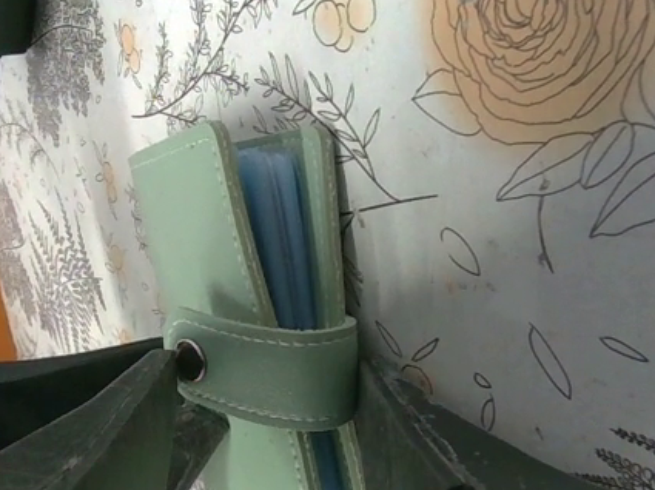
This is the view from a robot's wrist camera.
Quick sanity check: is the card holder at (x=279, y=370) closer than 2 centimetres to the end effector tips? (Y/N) Y.
